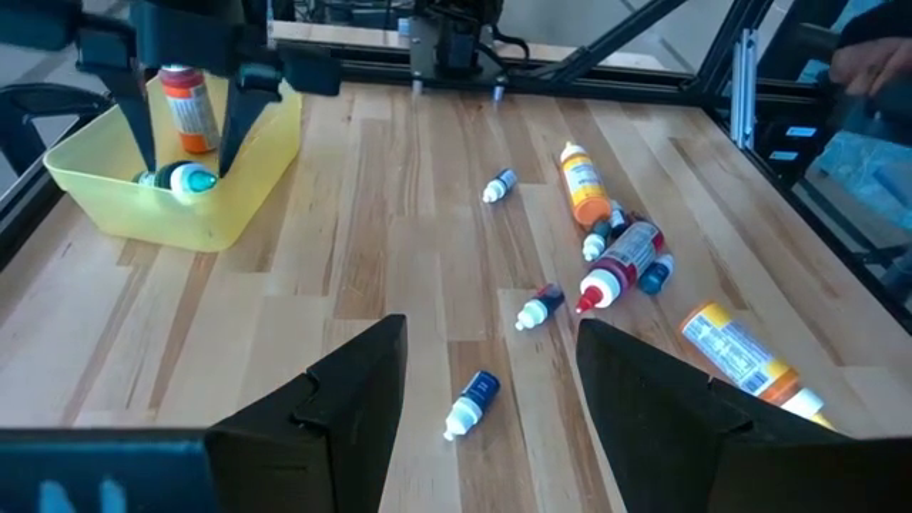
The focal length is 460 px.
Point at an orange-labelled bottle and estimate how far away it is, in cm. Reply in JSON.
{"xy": [187, 106], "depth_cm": 41.1}
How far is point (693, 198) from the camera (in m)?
0.51
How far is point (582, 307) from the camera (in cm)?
35.6
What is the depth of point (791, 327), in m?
0.39
